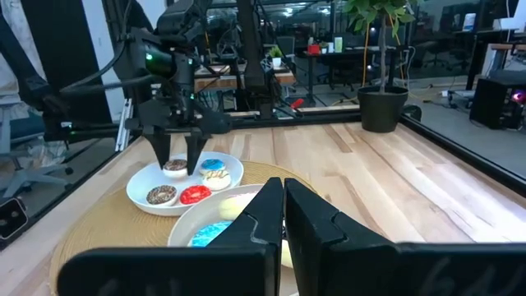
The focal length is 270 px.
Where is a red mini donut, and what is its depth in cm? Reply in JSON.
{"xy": [196, 192], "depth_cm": 40.9}
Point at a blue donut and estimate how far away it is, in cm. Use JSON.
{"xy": [212, 164], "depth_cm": 50.0}
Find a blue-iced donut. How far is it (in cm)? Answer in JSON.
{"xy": [212, 227], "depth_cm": 30.5}
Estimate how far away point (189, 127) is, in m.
0.44
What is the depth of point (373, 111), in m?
0.65
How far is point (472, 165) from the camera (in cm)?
47.4
